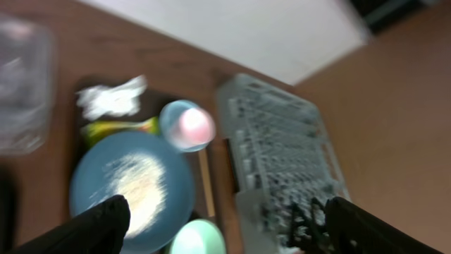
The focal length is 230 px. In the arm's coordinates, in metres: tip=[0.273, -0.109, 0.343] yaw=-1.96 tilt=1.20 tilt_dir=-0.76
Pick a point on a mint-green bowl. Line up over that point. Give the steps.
Mint-green bowl: at (199, 239)
Going straight down, the gripper lands: below the image
Gap right in the image: about 0.239 m
Gap up in the image: about 0.047 m
Image right, in the arm's axes = (cos(yaw), sin(yaw)) = (cos(-1.96), sin(-1.96)) = (-0.379, -0.925)
Image up, in the arm's axes = (-sin(yaw), cos(yaw)) = (0.925, -0.379)
Move = gap right * image right + gap up * image up = 0.239 * (-0.379, -0.925) + 0.047 * (0.925, -0.379) = (-0.047, -0.239) m
Goal = tip + move = (0.273, -0.109) + (-0.047, -0.239) = (0.226, -0.348) m
Length of the move = sqrt((-0.047)^2 + (-0.239)^2) = 0.244 m
Lined up before moving (within 0.02 m)? 0.244 >= 0.02, so no
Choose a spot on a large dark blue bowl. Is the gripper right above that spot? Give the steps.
Large dark blue bowl: at (127, 142)
Going straight down, the gripper lands: below the image
Gap right in the image: about 0.047 m
Gap up in the image: about 0.187 m
Image right, in the arm's axes = (cos(yaw), sin(yaw)) = (cos(-1.96), sin(-1.96)) = (-0.379, -0.925)
Image up, in the arm's axes = (-sin(yaw), cos(yaw)) = (0.925, -0.379)
Move = gap right * image right + gap up * image up = 0.047 * (-0.379, -0.925) + 0.187 * (0.925, -0.379) = (0.155, -0.114) m
Goal = tip + move = (0.273, -0.109) + (0.155, -0.114) = (0.428, -0.223) m
Length of the move = sqrt(0.155^2 + (-0.114)^2) = 0.192 m
Lined up (within 0.02 m)? 0.192 >= 0.02, so no
